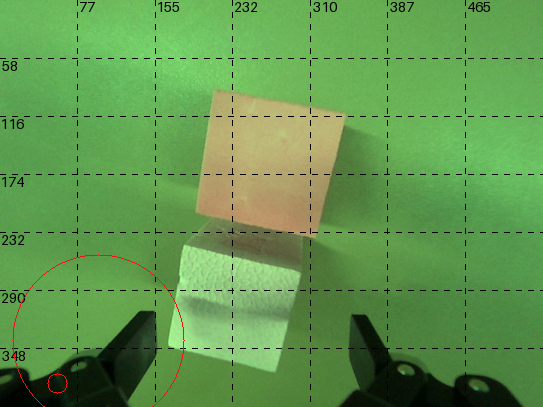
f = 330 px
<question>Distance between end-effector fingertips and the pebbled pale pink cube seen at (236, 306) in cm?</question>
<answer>Close to 1.5 cm.</answer>
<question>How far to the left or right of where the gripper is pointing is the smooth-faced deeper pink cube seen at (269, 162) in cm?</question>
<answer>That's 0.8 cm right.</answer>
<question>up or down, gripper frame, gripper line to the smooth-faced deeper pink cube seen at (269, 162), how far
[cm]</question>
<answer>Jog 8.4 cm up.</answer>
